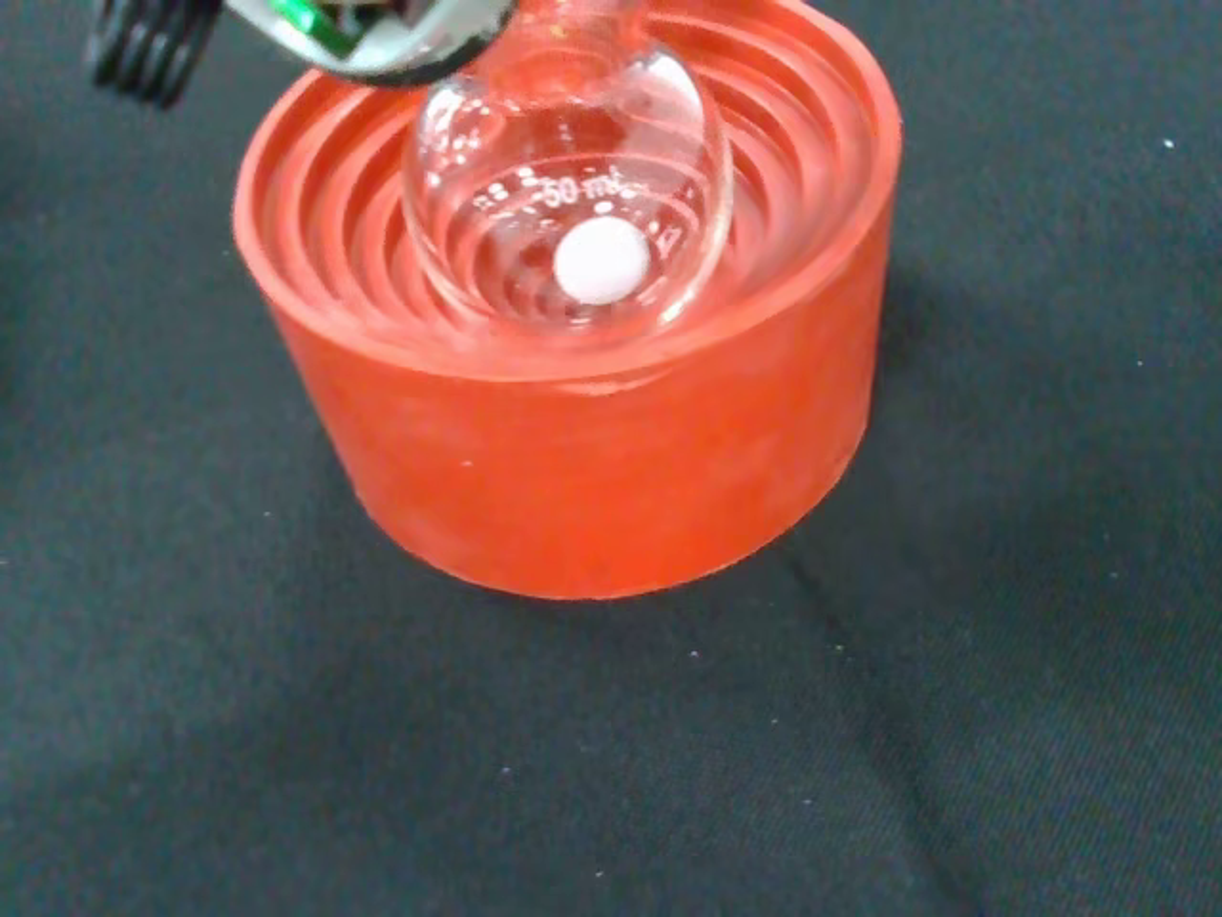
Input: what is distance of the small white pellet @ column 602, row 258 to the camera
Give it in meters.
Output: 0.156
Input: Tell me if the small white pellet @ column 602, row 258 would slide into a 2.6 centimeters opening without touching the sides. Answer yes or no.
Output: yes
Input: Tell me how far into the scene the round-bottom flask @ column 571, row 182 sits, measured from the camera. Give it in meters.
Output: 0.156
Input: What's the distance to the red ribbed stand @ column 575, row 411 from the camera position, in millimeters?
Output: 145
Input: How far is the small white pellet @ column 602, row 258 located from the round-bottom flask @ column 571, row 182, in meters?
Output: 0.011
